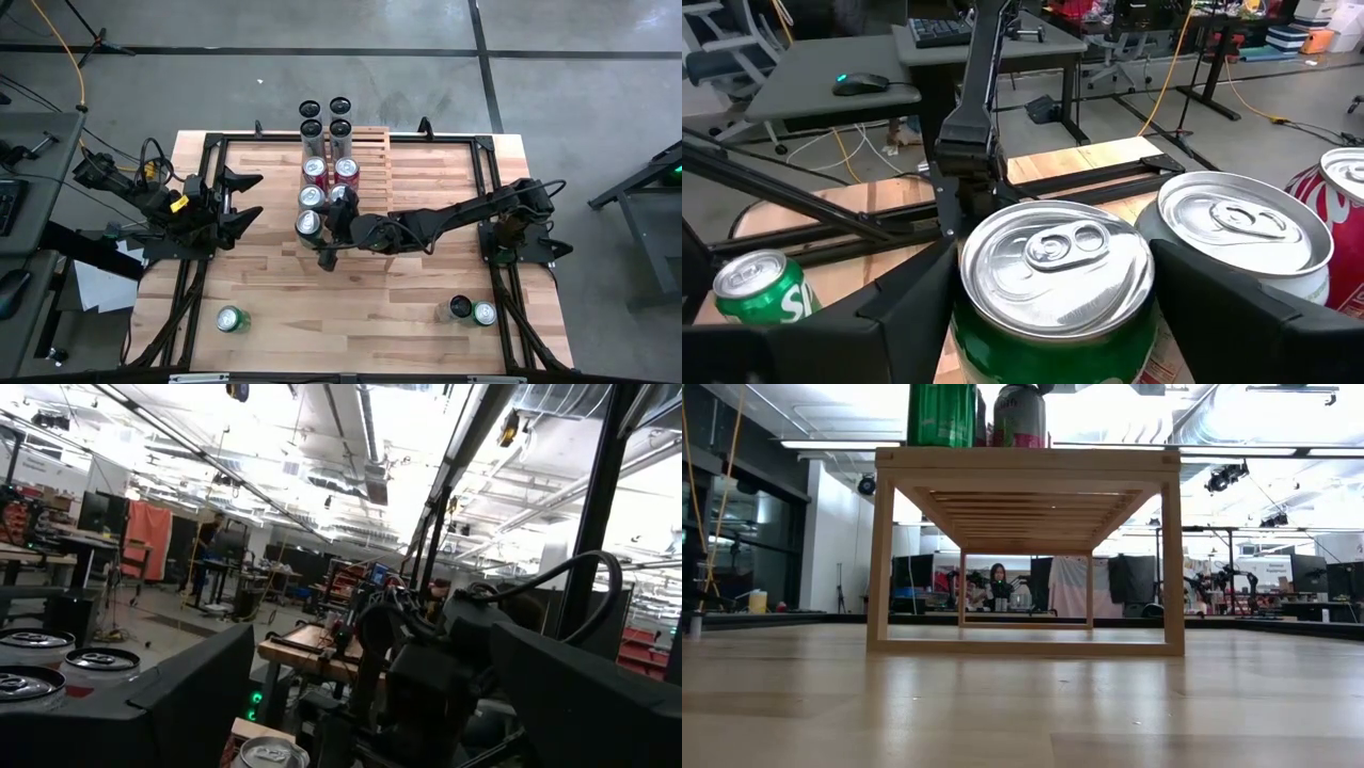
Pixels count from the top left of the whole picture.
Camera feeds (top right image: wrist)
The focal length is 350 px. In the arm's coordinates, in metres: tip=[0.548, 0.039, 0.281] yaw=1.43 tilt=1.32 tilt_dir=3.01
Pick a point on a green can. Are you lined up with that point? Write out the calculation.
Green can: pixel (1054, 283)
Going straight down, the gripper lands at: (1063, 249)
Error right in the picture ≈ -0.003 m
Error up in the picture ≈ -0.019 m
Picture right, in the arm's axes = (cos(yaw), sin(yaw)) = (cos(1.43), sin(1.43)) = (0.140, 0.990)
Picture up, in the arm's axes = (-sin(yaw), cos(yaw)) = (-0.990, 0.140)
Move = error right × picture right + error up × picture up = -0.003 × (0.140, 0.990) + (-0.019) × (-0.990, 0.140) = (0.018, -0.006) m
Goal = tip + move = (0.548, 0.039) + (0.018, -0.006) = (0.566, 0.033) m
Length of the move = √(0.018² + (-0.006)²) = 0.019 m
Lined up (within 0.02 m)? 0.019 < 0.02, so yes
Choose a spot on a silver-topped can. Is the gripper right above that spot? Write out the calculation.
Silver-topped can: pixel (1241, 240)
Going straight down, the gripper lands at: (1063, 249)
Error right in the picture ≈ 0.060 m
Error up in the picture ≈ 0.004 m
Picture right, in the arm's axes = (cos(yaw), sin(yaw)) = (cos(1.43), sin(1.43)) = (0.140, 0.990)
Picture up, in the arm's axes = (-sin(yaw), cos(yaw)) = (-0.990, 0.140)
Move = error right × picture right + error up × picture up = 0.060 × (0.140, 0.990) + 0.004 × (-0.990, 0.140) = (0.004, 0.060) m
Goal = tip + move = (0.548, 0.039) + (0.004, 0.060) = (0.552, 0.099) m
Length of the move = √(0.004² + 0.060²) = 0.060 m
Lined up (within 0.02 m)? 0.060 ≥ 0.02, so no
